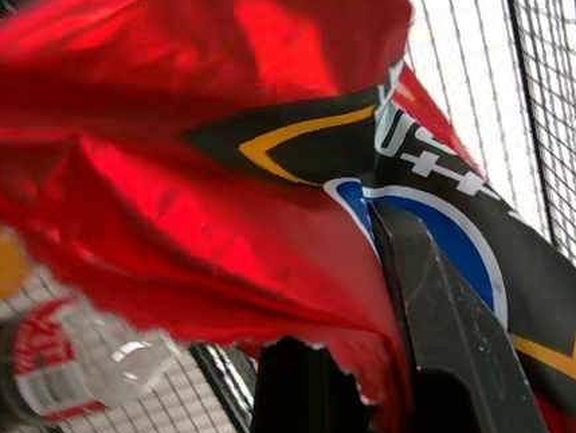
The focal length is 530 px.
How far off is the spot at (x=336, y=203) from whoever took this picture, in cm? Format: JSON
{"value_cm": 8.5}
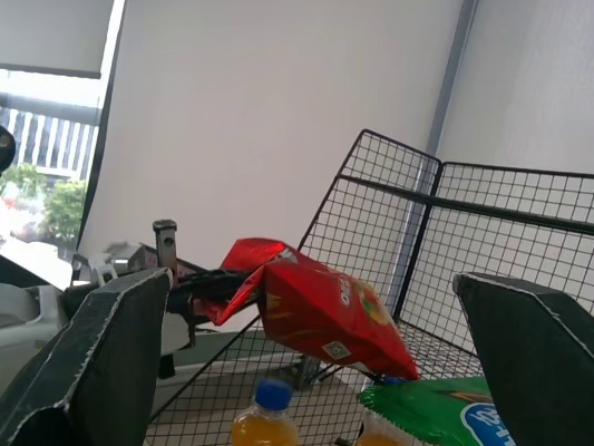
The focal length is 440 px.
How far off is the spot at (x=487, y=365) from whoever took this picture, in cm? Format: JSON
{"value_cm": 8.9}
